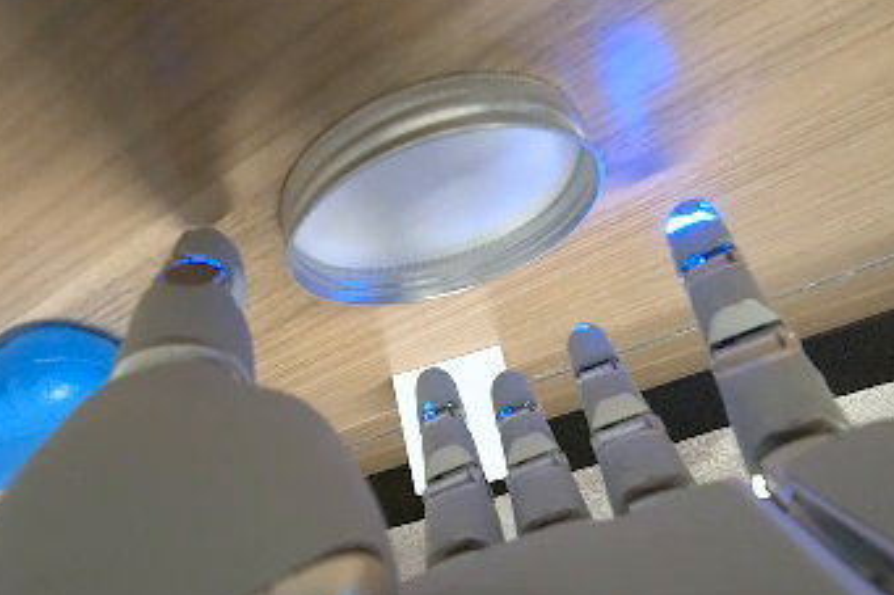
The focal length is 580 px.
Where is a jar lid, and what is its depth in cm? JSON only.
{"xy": [441, 187], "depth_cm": 15.1}
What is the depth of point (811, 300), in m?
0.415
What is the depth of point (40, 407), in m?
0.185
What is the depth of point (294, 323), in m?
0.231
